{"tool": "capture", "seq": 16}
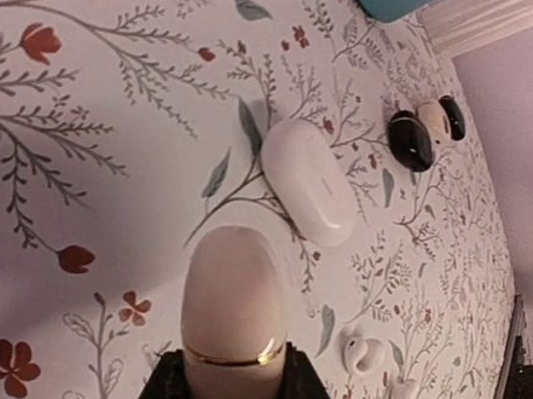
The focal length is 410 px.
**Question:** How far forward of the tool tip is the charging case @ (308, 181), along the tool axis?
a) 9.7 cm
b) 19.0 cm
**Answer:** a

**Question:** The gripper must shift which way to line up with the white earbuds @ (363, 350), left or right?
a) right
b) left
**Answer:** a

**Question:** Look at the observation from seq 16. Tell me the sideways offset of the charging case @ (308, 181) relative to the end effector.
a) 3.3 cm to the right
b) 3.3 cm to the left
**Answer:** a

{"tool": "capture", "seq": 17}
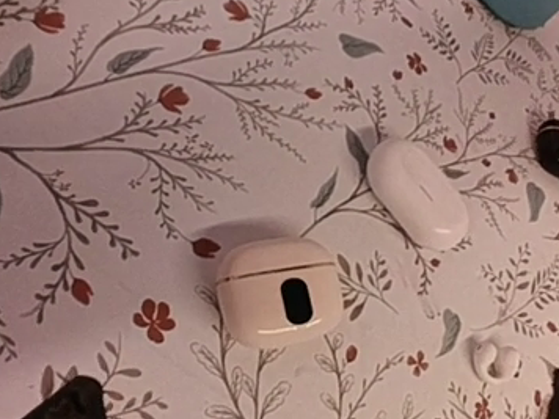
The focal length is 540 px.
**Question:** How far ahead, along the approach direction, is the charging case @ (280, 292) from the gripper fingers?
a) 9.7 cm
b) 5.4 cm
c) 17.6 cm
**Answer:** a

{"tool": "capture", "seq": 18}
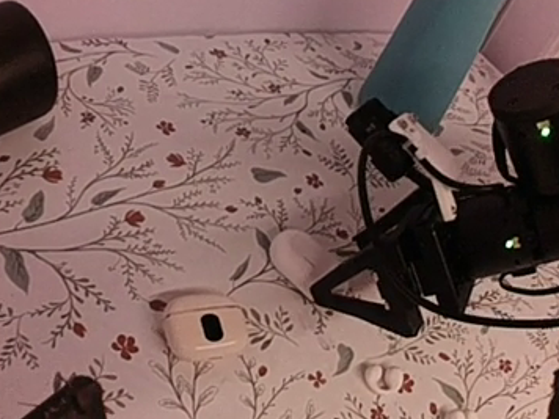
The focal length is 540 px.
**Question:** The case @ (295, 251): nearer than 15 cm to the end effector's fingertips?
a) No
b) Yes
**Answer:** a

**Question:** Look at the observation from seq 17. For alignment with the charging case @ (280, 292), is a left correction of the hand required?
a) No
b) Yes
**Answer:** b

